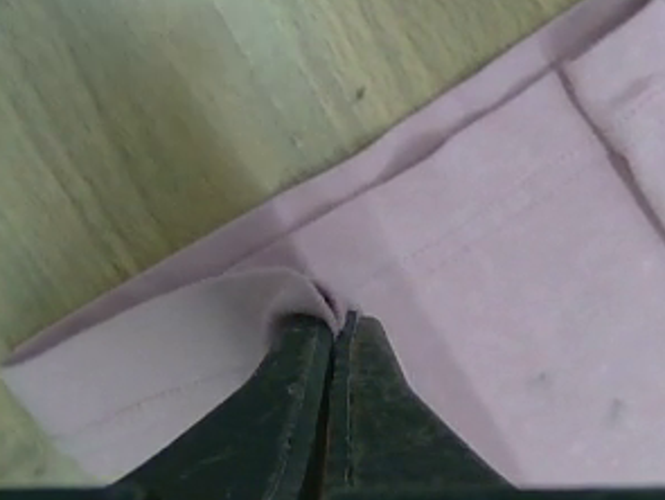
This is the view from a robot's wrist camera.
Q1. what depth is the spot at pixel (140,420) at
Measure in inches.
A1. 7.8

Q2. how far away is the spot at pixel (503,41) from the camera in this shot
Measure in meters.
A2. 0.203

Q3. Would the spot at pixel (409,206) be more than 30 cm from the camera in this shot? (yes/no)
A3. No.

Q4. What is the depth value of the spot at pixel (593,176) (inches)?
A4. 8.4

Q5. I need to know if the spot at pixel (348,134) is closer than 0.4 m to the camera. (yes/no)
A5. Yes.

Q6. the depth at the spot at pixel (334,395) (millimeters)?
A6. 106

